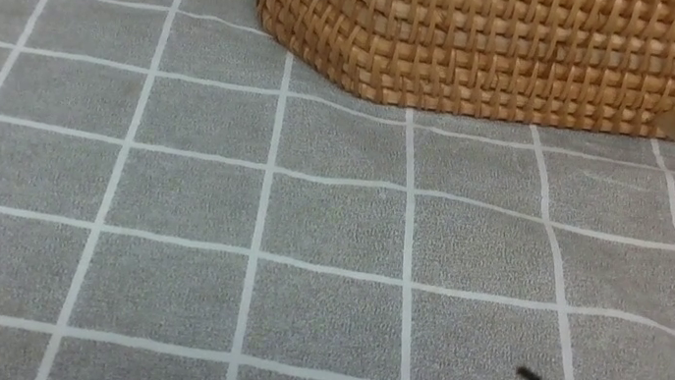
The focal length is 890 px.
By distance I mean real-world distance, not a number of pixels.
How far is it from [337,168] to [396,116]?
0.133 feet

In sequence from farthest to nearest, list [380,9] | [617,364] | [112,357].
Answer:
[380,9], [617,364], [112,357]

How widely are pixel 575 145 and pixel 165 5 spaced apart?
170 mm

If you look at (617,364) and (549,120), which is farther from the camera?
(549,120)

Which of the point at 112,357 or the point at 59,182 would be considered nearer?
the point at 112,357

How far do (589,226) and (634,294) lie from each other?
0.099 ft

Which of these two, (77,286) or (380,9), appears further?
(380,9)

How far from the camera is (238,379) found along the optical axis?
0.240 m

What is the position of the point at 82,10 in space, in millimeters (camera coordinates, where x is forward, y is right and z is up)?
(343, -99, 70)

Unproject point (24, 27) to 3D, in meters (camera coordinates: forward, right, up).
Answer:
(0.327, -0.117, 0.060)

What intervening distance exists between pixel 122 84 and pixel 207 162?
0.048 metres

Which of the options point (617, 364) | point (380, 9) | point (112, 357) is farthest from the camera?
point (380, 9)

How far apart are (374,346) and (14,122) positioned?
0.141m

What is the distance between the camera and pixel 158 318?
0.814 ft

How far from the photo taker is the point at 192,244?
0.889 feet

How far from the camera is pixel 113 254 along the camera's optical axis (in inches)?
10.28

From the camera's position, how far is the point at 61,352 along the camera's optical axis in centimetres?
23.3

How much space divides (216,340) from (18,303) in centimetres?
5.6

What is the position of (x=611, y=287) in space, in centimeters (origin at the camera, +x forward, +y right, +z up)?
(29.7, 9.0, -3.2)

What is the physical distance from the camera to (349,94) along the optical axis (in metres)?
0.340

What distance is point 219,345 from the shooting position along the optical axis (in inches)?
9.70

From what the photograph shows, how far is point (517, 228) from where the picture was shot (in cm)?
30.8

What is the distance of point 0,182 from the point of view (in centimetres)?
27.1
